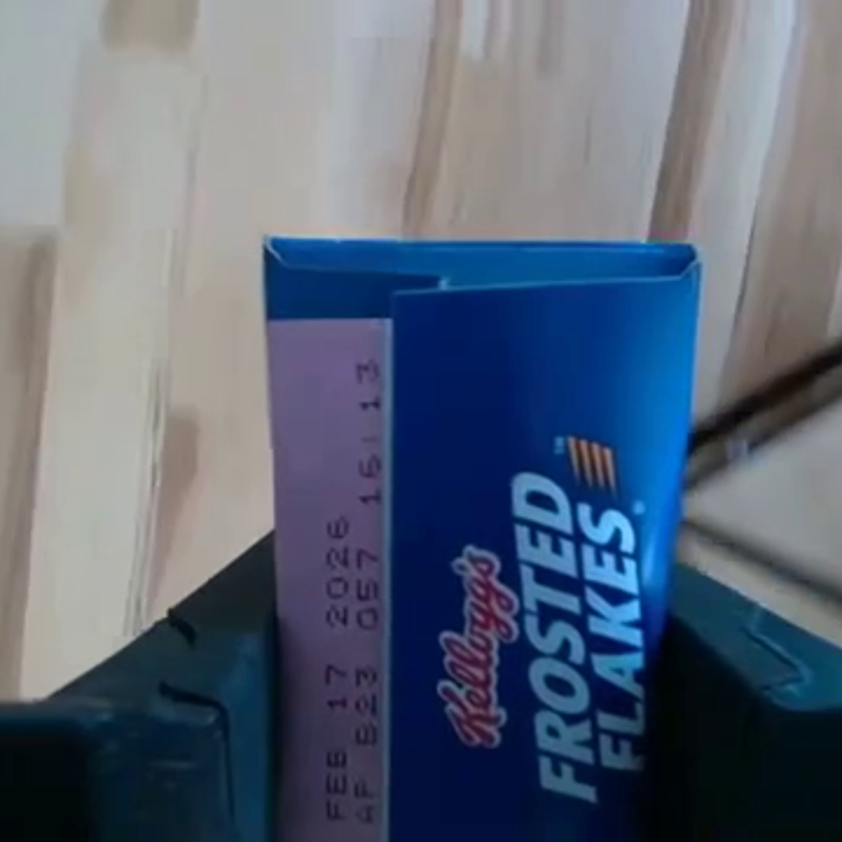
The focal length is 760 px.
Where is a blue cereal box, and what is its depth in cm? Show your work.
Location: (539, 401)
Edge pixels: (387, 543), (672, 543)
Size in the image = 672 - 387 = 285 px
Real size ≈ 2.7 cm
Distance from the camera = focal length · real size / size in the image = 760 · 2.7 / 285 = 7.2 cm
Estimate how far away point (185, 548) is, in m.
0.291
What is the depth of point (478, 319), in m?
0.070
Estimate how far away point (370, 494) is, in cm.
7.3
